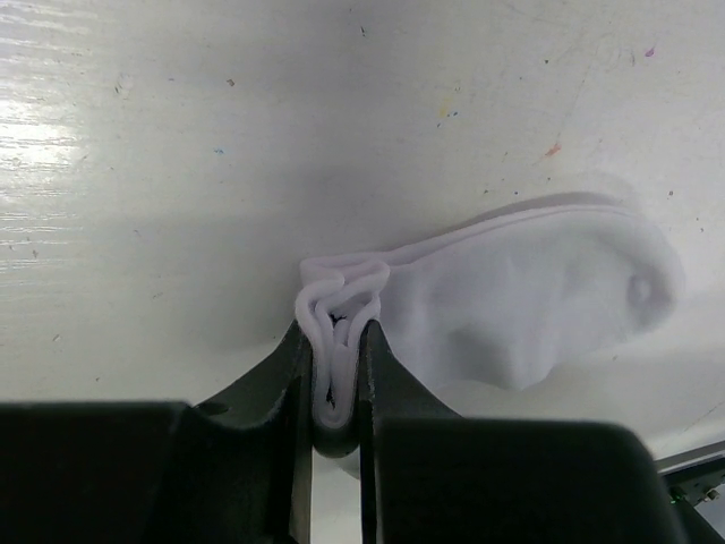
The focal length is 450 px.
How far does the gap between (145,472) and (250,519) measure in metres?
0.032

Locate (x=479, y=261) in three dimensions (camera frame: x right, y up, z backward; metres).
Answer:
(0.044, 0.005, -0.165)

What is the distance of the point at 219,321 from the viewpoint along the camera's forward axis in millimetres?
144

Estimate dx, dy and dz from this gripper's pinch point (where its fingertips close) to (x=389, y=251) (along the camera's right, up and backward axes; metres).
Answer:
(0.015, 0.026, -0.002)

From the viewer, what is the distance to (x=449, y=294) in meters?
0.169

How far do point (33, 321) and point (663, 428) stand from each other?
39.9cm

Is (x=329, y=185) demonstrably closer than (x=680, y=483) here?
Yes

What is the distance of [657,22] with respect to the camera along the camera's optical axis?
137mm

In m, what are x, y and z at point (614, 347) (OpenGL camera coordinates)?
(0.138, -0.039, -0.240)

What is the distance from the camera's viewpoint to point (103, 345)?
0.440ft

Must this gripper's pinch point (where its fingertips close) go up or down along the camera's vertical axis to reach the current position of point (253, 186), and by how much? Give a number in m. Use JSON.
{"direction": "up", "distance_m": 0.042}

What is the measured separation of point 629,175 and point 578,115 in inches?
1.66

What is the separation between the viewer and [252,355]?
0.156 m

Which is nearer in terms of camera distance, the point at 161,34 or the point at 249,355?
the point at 161,34

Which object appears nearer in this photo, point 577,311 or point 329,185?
point 329,185

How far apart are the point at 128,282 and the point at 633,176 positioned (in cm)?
18.3

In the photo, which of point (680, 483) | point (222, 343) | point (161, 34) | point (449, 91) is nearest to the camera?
point (161, 34)

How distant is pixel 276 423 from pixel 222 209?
0.076m

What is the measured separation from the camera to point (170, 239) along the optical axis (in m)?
0.123

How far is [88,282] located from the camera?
12.2cm

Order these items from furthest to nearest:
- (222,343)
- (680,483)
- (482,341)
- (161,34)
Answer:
(680,483) > (482,341) > (222,343) > (161,34)

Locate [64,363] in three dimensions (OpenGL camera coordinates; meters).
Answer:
(-0.090, -0.027, -0.133)

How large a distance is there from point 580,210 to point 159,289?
15.2 centimetres

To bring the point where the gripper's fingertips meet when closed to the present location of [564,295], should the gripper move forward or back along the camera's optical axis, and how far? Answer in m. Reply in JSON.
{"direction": "forward", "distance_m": 0.047}

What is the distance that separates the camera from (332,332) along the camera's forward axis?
136mm

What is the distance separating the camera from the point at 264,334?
15.3 centimetres

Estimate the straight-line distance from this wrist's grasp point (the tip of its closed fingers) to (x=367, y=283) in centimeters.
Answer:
1.7
